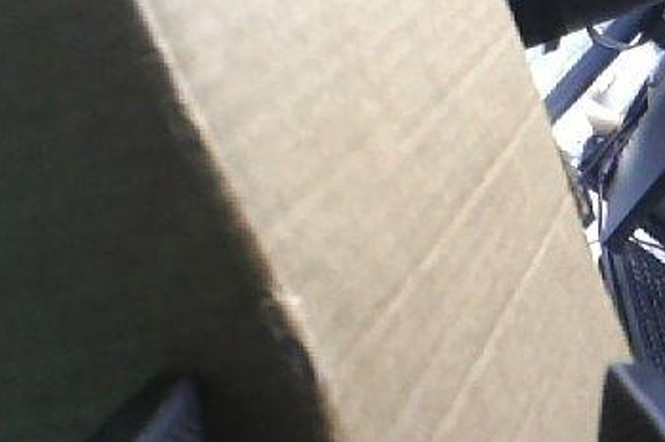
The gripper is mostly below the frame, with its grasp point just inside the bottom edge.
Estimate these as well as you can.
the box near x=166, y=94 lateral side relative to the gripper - left
